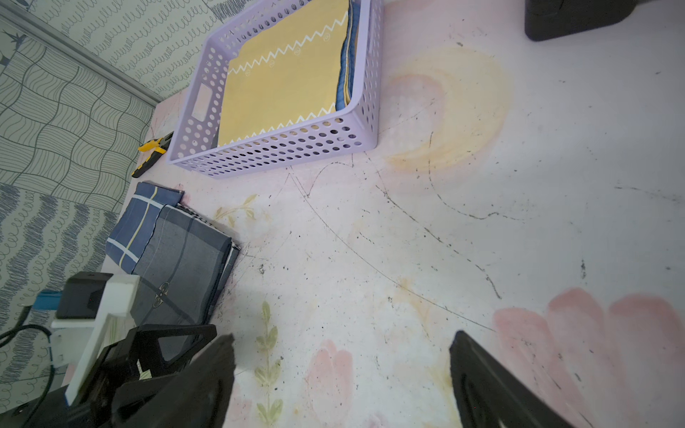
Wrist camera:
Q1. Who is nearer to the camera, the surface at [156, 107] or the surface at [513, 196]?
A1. the surface at [513, 196]

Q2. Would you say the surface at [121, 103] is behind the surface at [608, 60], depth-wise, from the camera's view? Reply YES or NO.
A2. YES

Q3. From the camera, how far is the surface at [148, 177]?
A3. approximately 0.605 meters

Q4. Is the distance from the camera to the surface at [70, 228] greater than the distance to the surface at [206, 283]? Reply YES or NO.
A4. YES

